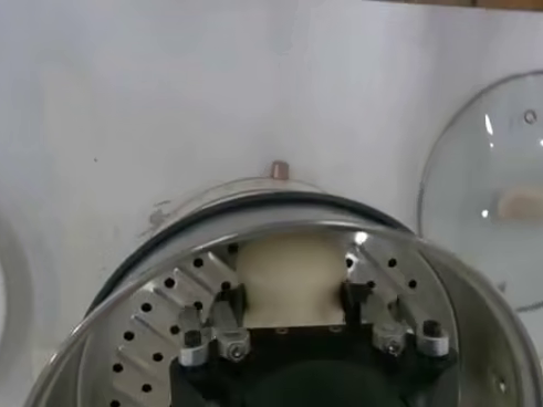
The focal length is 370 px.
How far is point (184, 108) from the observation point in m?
0.359

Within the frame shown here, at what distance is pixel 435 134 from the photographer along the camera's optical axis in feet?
1.317

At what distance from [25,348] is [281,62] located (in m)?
0.393

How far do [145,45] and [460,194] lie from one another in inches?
14.50

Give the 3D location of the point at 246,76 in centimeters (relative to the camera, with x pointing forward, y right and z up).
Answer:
(36.2, -2.5, 12.4)

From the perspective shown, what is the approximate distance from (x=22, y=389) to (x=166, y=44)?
385mm

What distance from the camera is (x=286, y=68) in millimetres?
366

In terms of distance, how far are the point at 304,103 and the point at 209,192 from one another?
133mm

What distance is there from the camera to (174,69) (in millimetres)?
350

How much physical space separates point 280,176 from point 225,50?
0.133 m

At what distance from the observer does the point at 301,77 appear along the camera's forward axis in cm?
36.9

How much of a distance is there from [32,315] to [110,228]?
0.398 ft

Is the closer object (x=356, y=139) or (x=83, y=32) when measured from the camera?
(x=83, y=32)

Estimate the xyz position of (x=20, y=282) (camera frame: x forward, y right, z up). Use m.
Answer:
(0.365, -0.250, -0.079)

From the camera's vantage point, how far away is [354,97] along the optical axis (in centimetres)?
38.1

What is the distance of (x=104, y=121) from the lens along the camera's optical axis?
0.350 meters

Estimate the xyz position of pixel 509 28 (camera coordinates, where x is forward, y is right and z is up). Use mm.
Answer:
(392, 258, 190)

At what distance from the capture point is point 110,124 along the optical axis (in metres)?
0.351

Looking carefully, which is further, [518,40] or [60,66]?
[518,40]

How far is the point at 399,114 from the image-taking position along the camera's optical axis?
0.391 m
